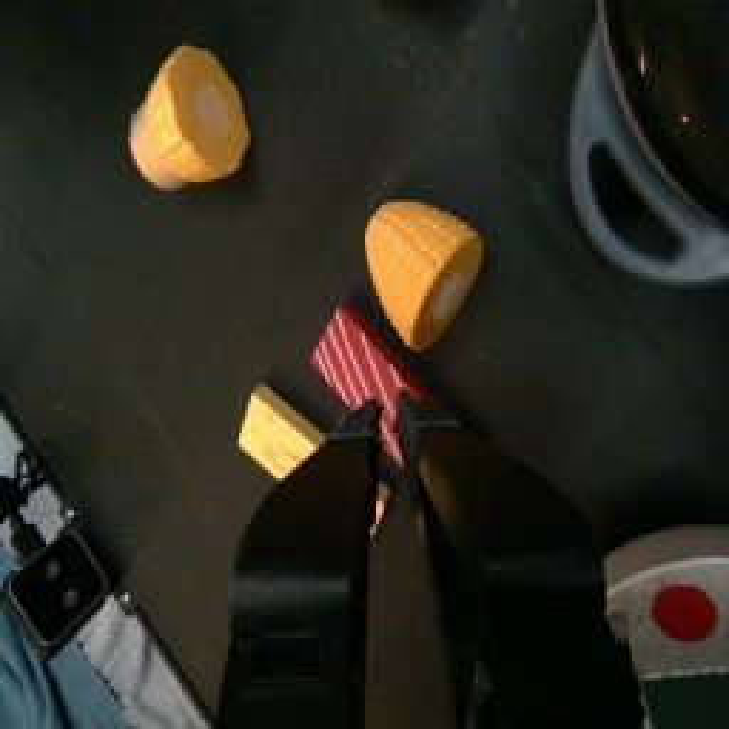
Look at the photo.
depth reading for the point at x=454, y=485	3.5 inches
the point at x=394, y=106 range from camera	7.0 inches
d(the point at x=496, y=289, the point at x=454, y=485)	4.1 inches
